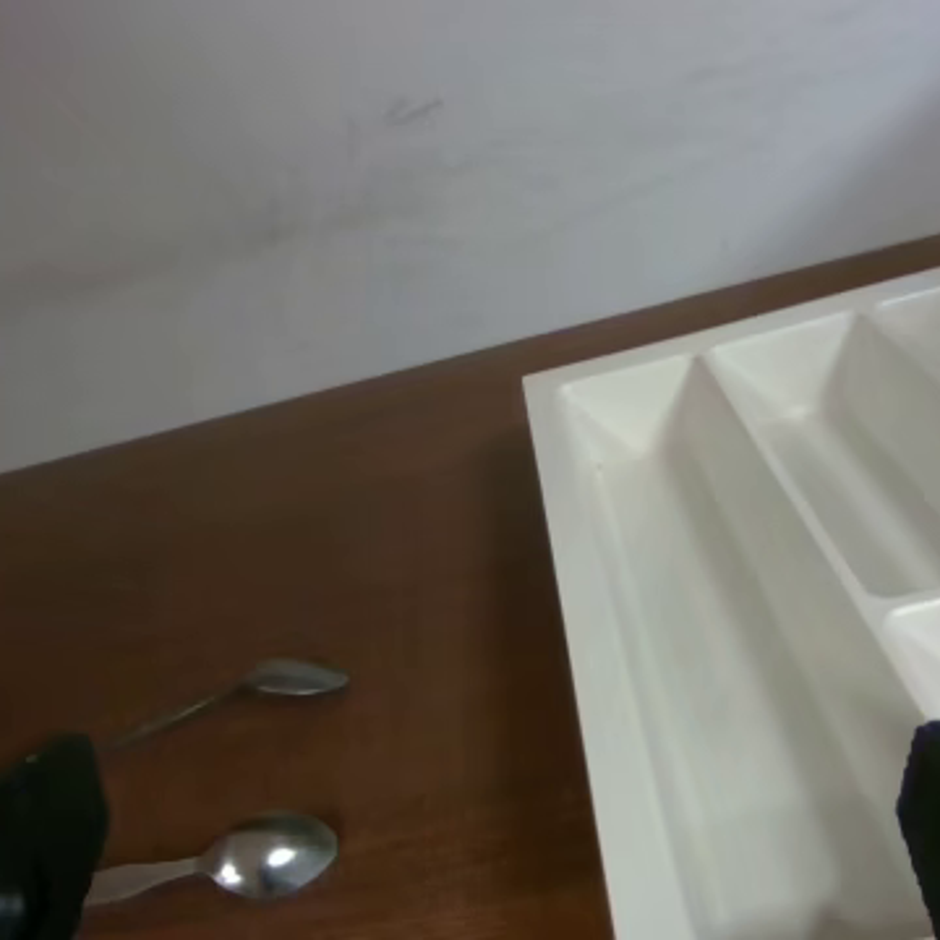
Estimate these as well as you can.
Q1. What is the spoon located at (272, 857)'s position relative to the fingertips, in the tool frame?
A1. 7.9 cm left, 16.7 cm down and 12.5 cm forward.

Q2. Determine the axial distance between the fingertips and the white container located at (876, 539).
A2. 23.9 cm.

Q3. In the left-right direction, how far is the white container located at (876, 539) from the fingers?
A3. From here, 15.5 cm right.

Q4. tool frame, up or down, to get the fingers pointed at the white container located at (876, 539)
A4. It's down.

